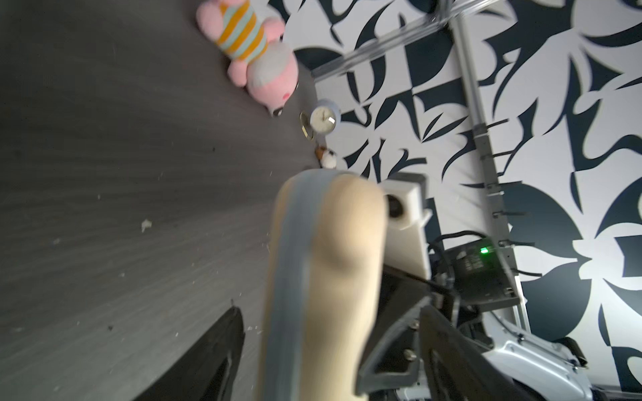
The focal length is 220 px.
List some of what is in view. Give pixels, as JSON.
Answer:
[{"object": "beige sleeve", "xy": [347, 243]}]

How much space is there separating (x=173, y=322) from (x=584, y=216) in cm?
87.4

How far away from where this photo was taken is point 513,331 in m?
0.291

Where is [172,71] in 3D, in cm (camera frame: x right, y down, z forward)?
(-20.1, -14.8, 29.1)

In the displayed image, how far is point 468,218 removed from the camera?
667mm

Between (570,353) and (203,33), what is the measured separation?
693 millimetres

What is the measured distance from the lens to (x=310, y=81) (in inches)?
28.52

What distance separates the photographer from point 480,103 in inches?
24.46

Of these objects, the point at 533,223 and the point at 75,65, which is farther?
the point at 533,223

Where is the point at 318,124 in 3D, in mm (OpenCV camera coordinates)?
(-23, -176, 614)

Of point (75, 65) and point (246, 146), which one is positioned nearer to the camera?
point (75, 65)

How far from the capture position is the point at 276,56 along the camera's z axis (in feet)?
1.286

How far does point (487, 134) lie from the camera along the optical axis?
2.027 ft

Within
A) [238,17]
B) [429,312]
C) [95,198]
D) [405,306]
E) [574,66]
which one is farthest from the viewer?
[574,66]

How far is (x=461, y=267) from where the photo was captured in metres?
0.220

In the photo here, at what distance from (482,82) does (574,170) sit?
0.311m

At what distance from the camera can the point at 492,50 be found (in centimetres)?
61.8

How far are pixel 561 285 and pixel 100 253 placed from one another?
0.917 metres
